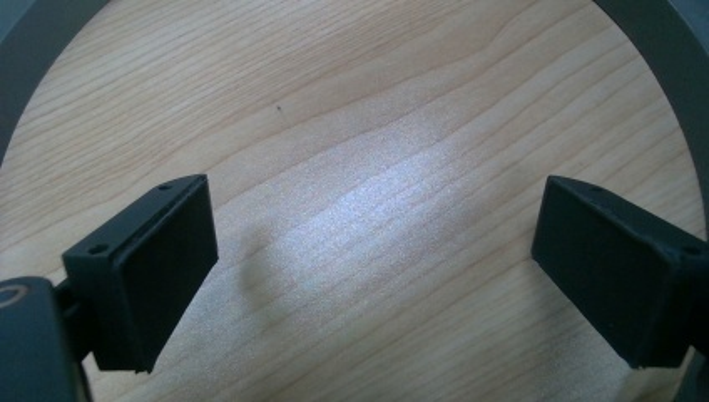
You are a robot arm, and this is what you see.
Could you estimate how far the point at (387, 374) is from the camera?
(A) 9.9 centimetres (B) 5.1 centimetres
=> (A) 9.9 centimetres
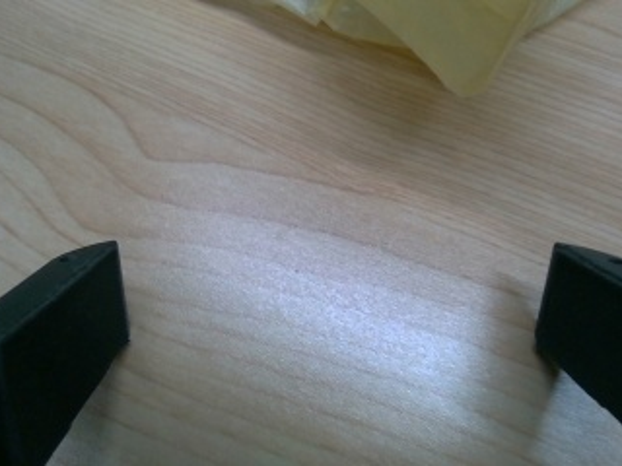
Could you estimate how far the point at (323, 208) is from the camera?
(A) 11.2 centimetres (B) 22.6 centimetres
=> (A) 11.2 centimetres
